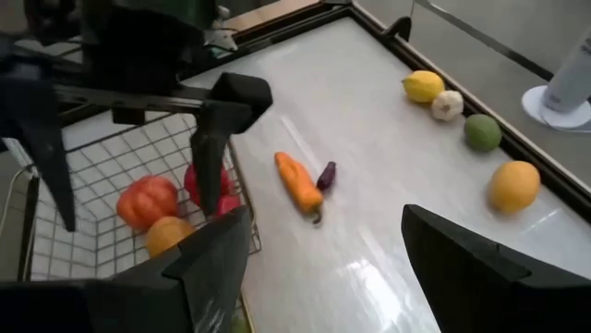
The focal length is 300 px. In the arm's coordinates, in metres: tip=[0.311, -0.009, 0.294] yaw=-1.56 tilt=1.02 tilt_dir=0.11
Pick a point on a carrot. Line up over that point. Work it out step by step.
Carrot: pixel (297, 181)
Going straight down, the gripper lands: below the picture
Error right in the picture ≈ -0.057 m
Error up in the picture ≈ 0.204 m
Picture right, in the arm's axes = (cos(yaw), sin(yaw)) = (cos(-1.56), sin(-1.56)) = (0.011, -1.000)
Picture up, in the arm's axes = (-sin(yaw), cos(yaw)) = (1.000, 0.011)
Move = error right * picture right + error up * picture up = -0.057 * (0.011, -1.000) + 0.204 * (1.000, 0.011) = (0.203, 0.059) m
Target = tip + move = (0.311, -0.009) + (0.203, 0.059) = (0.514, 0.050) m
Length of the move = sqrt(0.203^2 + 0.059^2) = 0.211 m
Lined up to begin with (within 0.02 m)? 0.211 >= 0.02, so no
